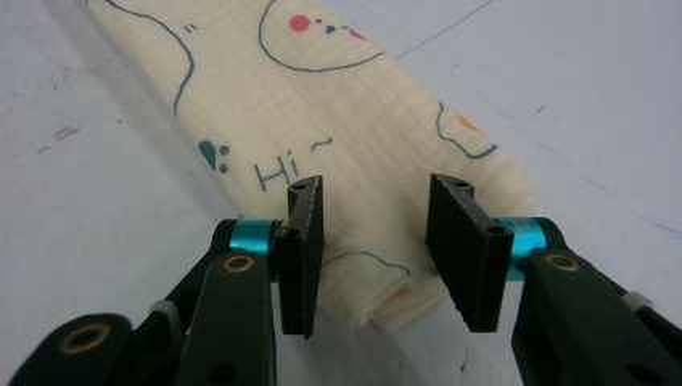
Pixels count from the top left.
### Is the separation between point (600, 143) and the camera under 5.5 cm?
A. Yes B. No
B. No

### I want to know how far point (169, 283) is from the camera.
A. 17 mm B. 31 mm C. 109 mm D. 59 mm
C. 109 mm

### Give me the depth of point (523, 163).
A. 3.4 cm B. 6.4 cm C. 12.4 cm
C. 12.4 cm

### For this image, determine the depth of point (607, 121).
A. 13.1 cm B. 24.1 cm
A. 13.1 cm

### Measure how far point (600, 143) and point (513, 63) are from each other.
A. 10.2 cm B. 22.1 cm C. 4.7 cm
C. 4.7 cm

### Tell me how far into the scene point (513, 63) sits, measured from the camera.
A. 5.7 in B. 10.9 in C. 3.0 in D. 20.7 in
A. 5.7 in

